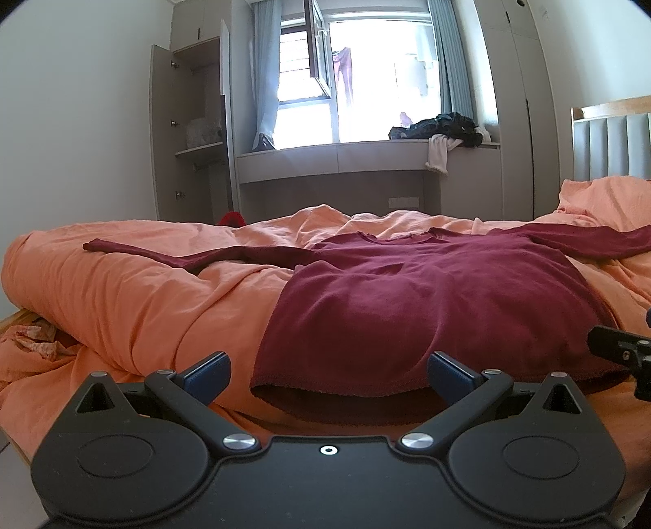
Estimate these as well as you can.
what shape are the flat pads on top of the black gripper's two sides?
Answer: round, like discs
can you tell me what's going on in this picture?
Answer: a robot gripper is facing a bed where a maroon long-sleeved top lies on orange bedding, with a bright window and wardrobes behind.
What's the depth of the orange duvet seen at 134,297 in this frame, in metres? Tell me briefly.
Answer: Roughly 0.33 m.
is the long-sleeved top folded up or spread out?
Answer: spread out flat
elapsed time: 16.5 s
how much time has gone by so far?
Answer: 16.5 seconds have gone by.
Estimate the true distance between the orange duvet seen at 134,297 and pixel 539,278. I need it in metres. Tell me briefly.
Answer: Straight line: 0.49 m.
